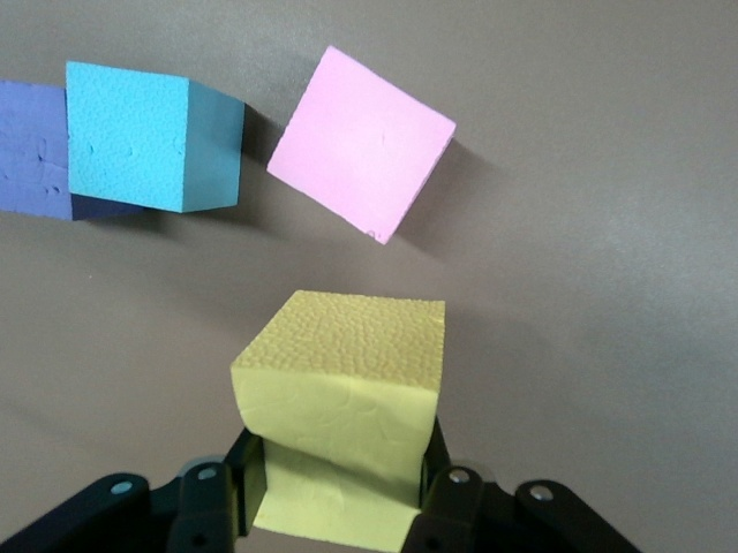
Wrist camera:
How far is the point at column 438, row 81 from where the picture was taken?
a. 57 millimeters
b. 238 millimeters
c. 487 millimeters
d. 116 millimeters
b. 238 millimeters
How far does the camera sit from the point at column 104, row 214?
a. 141 millimeters
b. 240 millimeters
b. 240 millimeters
depth from camera for the point at column 82, row 198
a. 221 millimeters
b. 155 millimeters
a. 221 millimeters
Which is closest to the camera between the point at column 333, row 241 and the point at column 83, row 128?
a. the point at column 333, row 241
b. the point at column 83, row 128
b. the point at column 83, row 128
What is the direct line distance between the point at column 333, row 241 and the point at column 83, row 128?
a. 86 millimeters
b. 134 millimeters
c. 328 millimeters
d. 210 millimeters
b. 134 millimeters
is the point at column 503, row 391 closer than 130 millimeters to the camera
a. No
b. Yes
a. No
So how far away from us is the point at column 22, row 243 in this picture?
a. 70 millimeters
b. 142 millimeters
c. 289 millimeters
c. 289 millimeters
